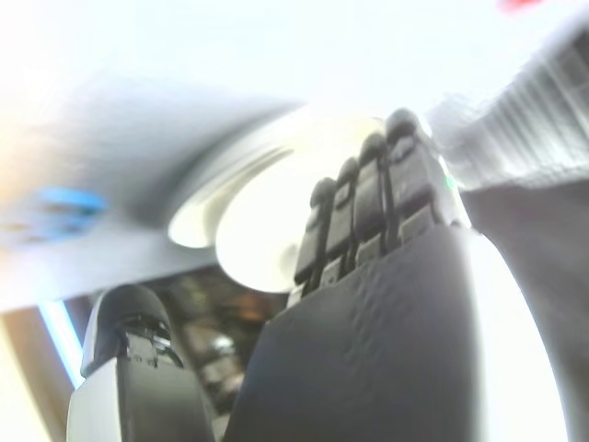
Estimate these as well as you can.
Question: In terms of distance to the camera, which is greater: point 20,56 or point 150,182?
Answer: point 150,182

Question: What distance is point 179,152 from the camera at in cm? A rough figure will do.
Answer: 17 cm

Question: What's the z-distance of point 329,53 from the camera in cm? A rough figure will do.
Answer: 15 cm

Question: Please tell me whether point 96,129 or point 121,41 is farther from the camera.
Answer: point 96,129

Question: How far away does point 223,29 sit from the point where this was shot in cm? A rough figure will do.
Answer: 11 cm

Question: Distance from point 121,41 to point 179,152 in cm? A rough figure will do.
Answer: 8 cm

